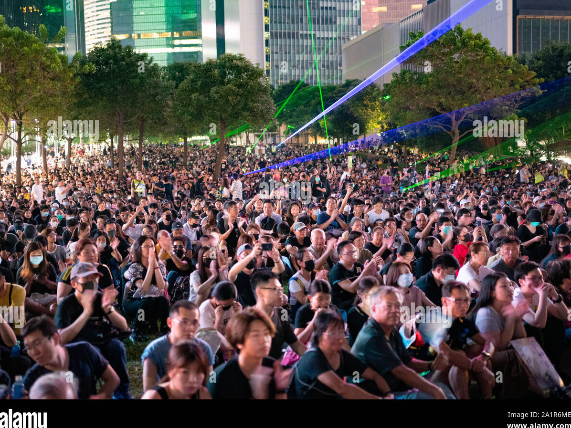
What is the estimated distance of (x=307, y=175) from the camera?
24.4 metres

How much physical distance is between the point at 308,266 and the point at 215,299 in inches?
69.1

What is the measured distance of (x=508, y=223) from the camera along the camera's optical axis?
1099 centimetres

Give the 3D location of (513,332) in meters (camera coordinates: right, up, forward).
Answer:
(2.00, -1.03, 5.32)

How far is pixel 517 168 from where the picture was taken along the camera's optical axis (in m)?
29.4

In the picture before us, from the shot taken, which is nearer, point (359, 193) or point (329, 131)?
point (359, 193)

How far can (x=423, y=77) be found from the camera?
33.2 m

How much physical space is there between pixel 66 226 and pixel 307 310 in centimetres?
619

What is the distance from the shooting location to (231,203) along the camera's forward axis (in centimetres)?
994

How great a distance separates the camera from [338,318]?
13.6ft

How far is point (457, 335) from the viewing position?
5114mm

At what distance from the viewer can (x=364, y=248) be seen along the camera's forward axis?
26.7 ft

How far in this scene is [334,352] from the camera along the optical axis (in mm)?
4188

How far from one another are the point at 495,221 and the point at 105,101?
28089mm

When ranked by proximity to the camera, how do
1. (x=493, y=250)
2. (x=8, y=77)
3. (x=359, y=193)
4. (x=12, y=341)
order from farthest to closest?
(x=8, y=77) → (x=359, y=193) → (x=493, y=250) → (x=12, y=341)

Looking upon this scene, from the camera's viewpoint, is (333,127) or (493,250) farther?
(333,127)

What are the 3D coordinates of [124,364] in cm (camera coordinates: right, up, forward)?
(-143, -133, 539)

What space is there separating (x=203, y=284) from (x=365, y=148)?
49.5 meters

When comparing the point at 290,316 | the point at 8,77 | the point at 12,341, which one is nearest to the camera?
the point at 12,341

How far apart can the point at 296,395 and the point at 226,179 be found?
12992mm

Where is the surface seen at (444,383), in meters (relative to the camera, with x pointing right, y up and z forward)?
(1.28, -1.37, 4.90)

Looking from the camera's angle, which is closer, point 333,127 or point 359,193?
point 359,193

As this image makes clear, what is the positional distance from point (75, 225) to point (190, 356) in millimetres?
6546
